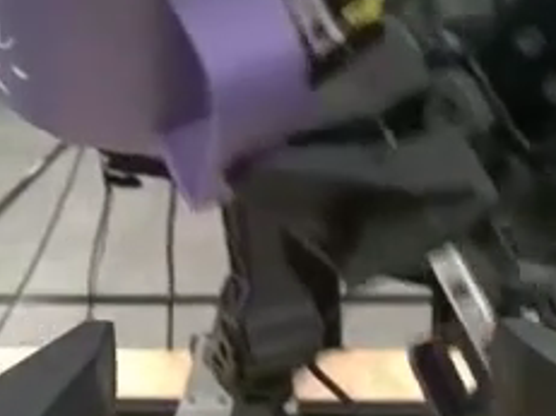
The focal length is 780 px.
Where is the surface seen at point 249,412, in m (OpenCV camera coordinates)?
(-0.026, 0.177, 0.672)

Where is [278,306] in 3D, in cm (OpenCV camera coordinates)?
(-0.1, 7.9, 62.0)

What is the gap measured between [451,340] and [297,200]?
0.086 metres

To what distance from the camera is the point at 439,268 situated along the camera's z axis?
0.830 feet

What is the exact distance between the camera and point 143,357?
834 mm

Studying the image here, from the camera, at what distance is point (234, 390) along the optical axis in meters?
0.681

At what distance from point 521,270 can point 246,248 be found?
0.370m

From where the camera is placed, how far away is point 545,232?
266 mm

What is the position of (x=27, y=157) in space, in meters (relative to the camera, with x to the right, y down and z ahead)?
(-1.444, -0.290, 4.416)

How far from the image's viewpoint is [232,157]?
0.200 metres

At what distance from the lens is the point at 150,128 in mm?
221

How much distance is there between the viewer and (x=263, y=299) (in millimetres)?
617

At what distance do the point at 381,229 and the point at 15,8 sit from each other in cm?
12.3

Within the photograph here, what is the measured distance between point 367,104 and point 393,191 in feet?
0.089

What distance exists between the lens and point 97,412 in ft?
0.303

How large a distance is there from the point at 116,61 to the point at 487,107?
0.125m

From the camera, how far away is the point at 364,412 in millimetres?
690
